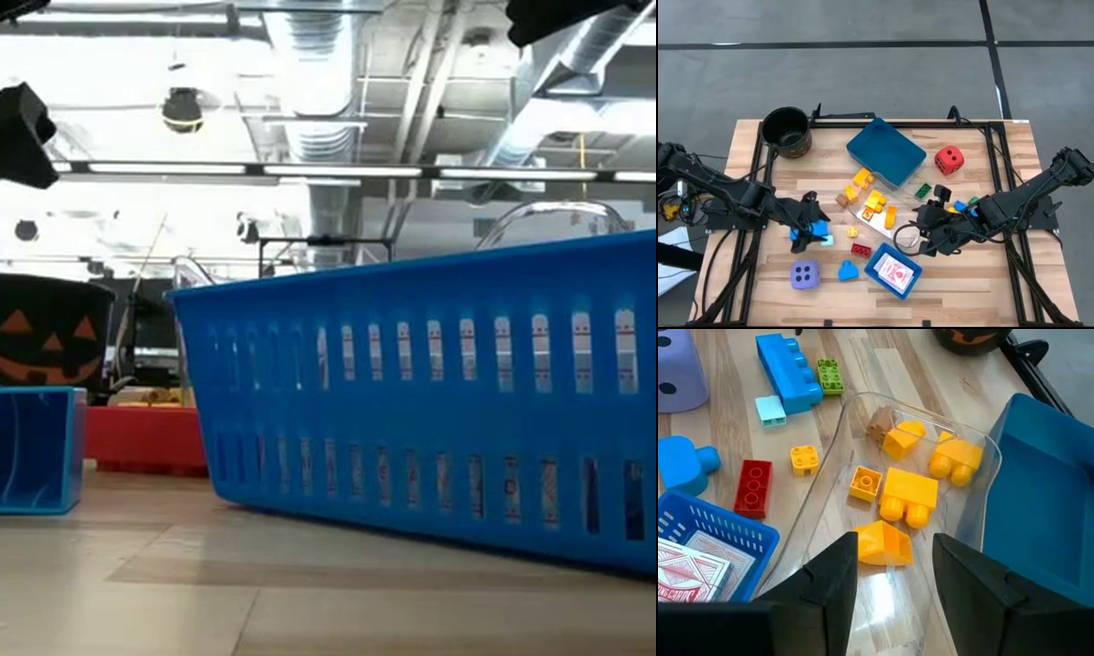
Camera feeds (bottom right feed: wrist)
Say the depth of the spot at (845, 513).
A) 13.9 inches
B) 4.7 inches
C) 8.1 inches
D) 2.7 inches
A
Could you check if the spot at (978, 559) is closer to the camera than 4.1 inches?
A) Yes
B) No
A
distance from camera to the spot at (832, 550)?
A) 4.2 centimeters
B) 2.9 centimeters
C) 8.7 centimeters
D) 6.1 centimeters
C
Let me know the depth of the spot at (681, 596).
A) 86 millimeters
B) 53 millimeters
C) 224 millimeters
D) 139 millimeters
C
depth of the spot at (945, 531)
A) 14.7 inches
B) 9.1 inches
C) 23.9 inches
A
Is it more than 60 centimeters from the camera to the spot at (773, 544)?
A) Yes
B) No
B
